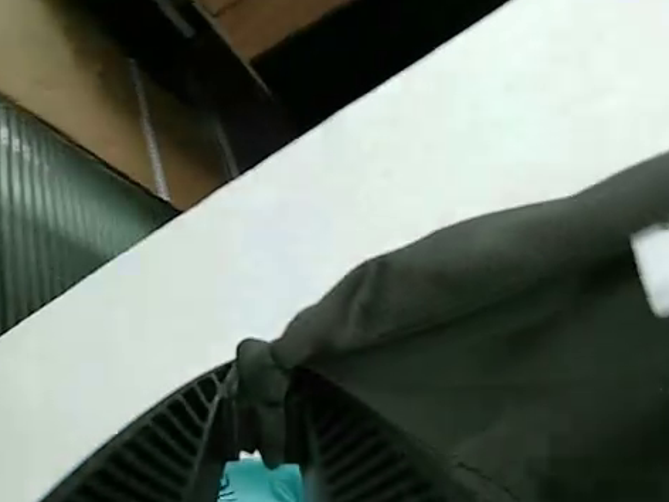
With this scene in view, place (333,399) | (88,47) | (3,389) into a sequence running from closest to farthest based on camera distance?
(333,399)
(3,389)
(88,47)

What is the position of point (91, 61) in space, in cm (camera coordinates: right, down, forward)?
(-54.5, -42.4, 143.0)

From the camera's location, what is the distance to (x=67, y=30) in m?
1.420

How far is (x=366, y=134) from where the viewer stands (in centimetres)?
50.1

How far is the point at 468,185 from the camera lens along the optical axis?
443 mm

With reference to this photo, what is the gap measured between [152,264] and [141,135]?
95.1cm

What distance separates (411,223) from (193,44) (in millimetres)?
1647

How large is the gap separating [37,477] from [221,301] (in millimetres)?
210

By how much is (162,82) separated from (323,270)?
1384 millimetres

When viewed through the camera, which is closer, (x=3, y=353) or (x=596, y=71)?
(x=596, y=71)

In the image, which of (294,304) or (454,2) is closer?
(294,304)

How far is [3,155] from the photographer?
1048mm

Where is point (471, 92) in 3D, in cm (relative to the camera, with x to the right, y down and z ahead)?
(9.8, -11.4, 47.3)

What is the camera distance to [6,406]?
21.88 inches

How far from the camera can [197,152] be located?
1.604 meters

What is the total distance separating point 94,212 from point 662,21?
1.040 metres

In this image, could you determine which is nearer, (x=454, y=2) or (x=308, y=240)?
(x=308, y=240)

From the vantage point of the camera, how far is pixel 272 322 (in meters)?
0.465

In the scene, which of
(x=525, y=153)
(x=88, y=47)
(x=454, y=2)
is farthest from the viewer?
(x=88, y=47)

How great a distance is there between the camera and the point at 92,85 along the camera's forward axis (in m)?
1.363

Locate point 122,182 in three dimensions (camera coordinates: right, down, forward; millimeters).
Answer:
(-422, -137, 1261)

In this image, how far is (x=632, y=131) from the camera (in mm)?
409

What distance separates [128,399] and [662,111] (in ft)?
1.389
